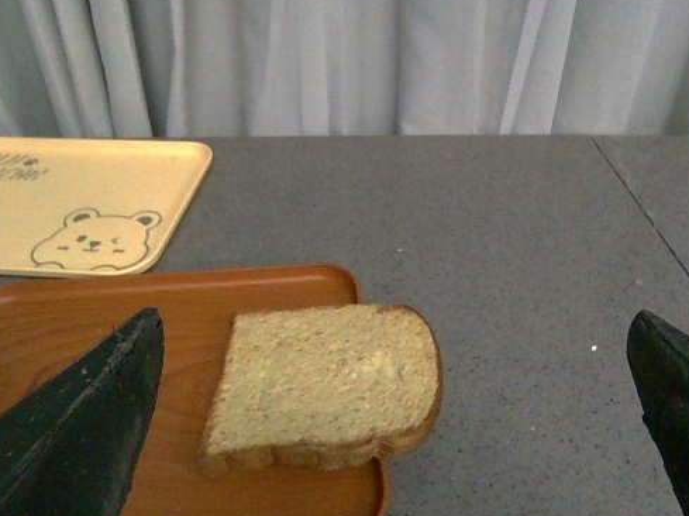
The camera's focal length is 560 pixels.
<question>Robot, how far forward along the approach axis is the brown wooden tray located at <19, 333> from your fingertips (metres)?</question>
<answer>0.235 m</answer>
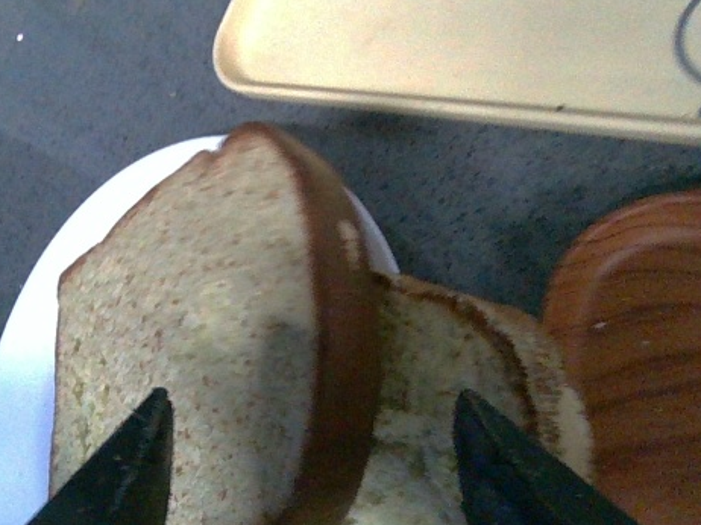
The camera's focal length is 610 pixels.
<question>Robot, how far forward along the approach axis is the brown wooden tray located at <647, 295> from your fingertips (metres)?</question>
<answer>0.052 m</answer>
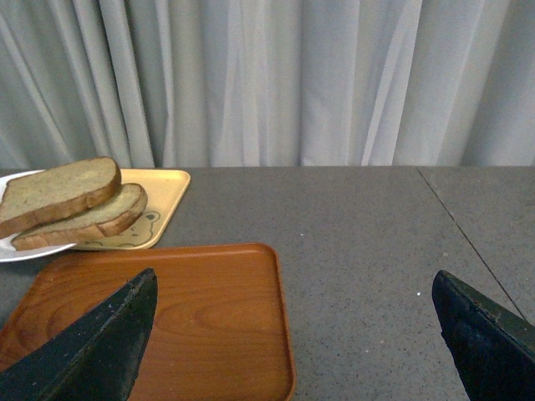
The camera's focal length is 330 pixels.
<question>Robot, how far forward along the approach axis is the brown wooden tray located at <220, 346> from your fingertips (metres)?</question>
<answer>0.147 m</answer>
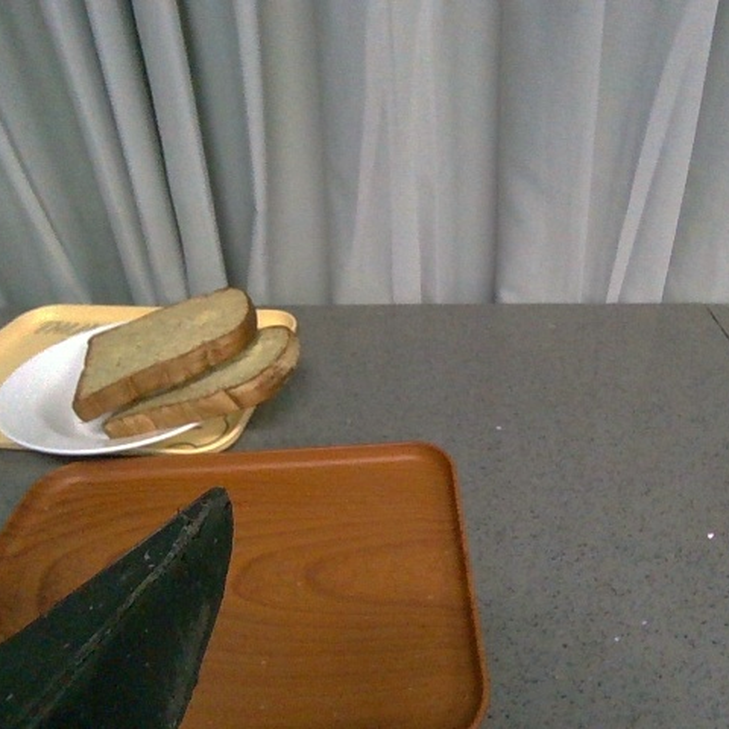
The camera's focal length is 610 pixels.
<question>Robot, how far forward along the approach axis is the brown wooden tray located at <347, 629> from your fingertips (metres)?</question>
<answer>0.148 m</answer>
